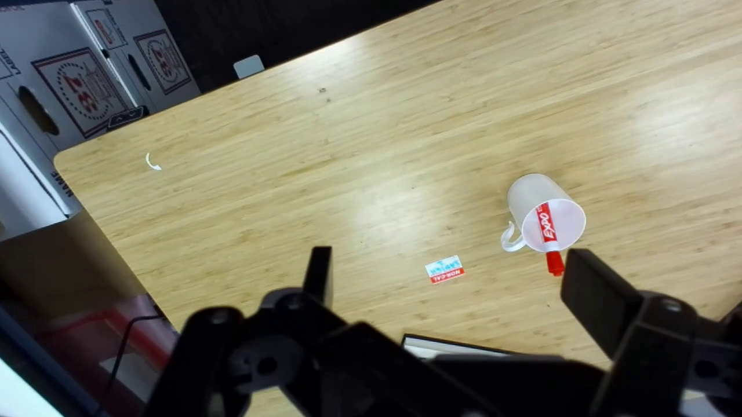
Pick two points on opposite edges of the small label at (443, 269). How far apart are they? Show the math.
Actual size ≈ 5.2 cm
Endpoints: (428, 275), (461, 264)
Size in the image = √((461 − 428)² + (275 − 264)²) = 35 px
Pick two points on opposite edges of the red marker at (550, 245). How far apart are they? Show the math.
Actual size ≈ 8.8 cm
Endpoints: (540, 204), (558, 276)
Size in the image = √((558 − 540)² + (276 − 204)²) = 74 px
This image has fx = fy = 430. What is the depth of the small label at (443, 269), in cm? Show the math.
Distance = focal length × actual size / size in the image = 430 × 5.2 / 35 = 63.9 cm
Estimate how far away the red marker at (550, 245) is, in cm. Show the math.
Distance = focal length × actual size / size in the image = 430 × 8.8 / 74 = 51.1 cm
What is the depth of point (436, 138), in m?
0.544
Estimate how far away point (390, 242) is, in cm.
62.3
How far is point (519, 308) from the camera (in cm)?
67.5
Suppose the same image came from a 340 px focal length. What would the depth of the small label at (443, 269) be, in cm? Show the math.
Distance = focal length × actual size / size in the image = 340 × 5.2 / 35 = 50.5 cm
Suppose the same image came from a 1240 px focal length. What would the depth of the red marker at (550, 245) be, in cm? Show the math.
Distance = focal length × actual size / size in the image = 1240 × 8.8 / 74 = 147.5 cm
